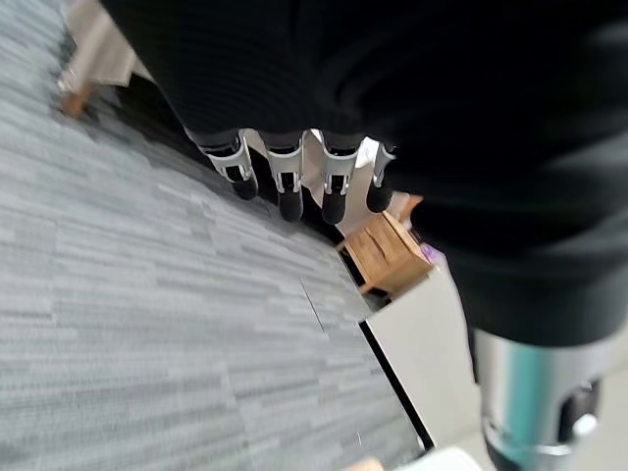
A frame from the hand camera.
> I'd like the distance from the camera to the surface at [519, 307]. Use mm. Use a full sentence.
Along the camera's viewing axis, the surface at [519, 307] is 61 mm out.
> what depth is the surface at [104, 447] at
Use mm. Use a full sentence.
The depth of the surface at [104, 447] is 520 mm.
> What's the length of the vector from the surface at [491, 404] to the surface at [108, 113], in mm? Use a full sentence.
The estimated distance from the surface at [108, 113] to the surface at [491, 404] is 1293 mm.
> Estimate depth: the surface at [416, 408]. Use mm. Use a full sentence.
The surface at [416, 408] is at a depth of 1403 mm.
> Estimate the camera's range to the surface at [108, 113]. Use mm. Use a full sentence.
The depth of the surface at [108, 113] is 1010 mm.
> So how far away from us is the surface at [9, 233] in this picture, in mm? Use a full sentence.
The distance between the camera and the surface at [9, 233] comes out to 608 mm.
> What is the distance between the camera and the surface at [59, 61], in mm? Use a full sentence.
The z-distance from the camera to the surface at [59, 61] is 978 mm.
